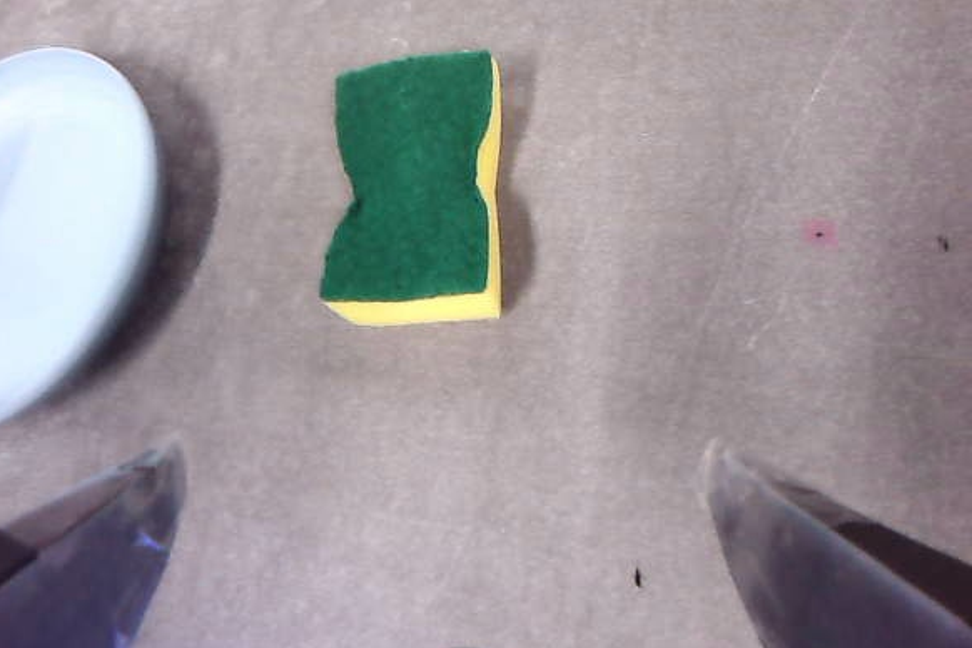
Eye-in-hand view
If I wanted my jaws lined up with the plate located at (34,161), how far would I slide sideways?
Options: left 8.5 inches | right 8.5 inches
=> left 8.5 inches
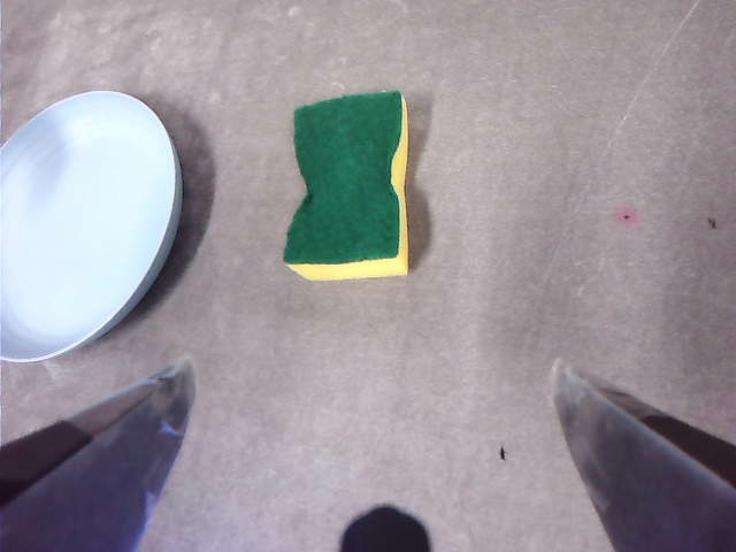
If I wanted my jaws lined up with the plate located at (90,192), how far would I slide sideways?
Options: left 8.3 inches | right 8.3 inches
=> left 8.3 inches
